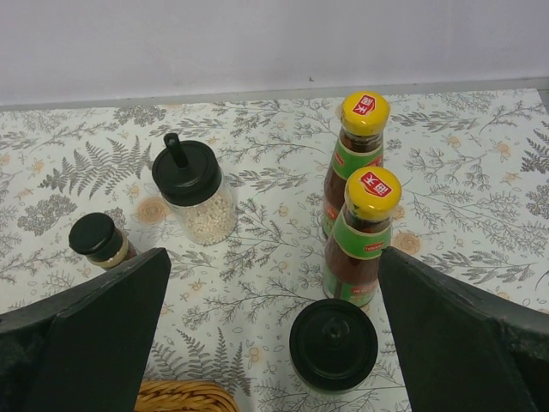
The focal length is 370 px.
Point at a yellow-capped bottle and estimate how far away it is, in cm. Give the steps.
Pixel: (359, 239)
Edge pixels: (334, 226), (390, 242)
Size in pixels = sqrt((390 - 334)**2 + (242 - 226)**2) = 58 px
Actual size ~ 4.0 cm
Distance = focal length * actual size / size in pixels = 370 * 4.0 / 58 = 25.5 cm
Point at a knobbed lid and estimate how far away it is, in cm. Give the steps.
Pixel: (334, 345)
Edge pixels: (289, 345), (377, 345)
Size in pixels = 377 - 289 = 88 px
Actual size ~ 6.1 cm
Distance = focal length * actual size / size in pixels = 370 * 6.1 / 88 = 25.6 cm
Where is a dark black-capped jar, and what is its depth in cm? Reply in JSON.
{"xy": [99, 242], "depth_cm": 31.9}
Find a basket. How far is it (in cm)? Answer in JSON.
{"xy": [165, 395], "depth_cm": 29.3}
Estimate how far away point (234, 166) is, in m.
0.48
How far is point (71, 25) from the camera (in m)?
0.47
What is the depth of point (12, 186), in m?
0.49
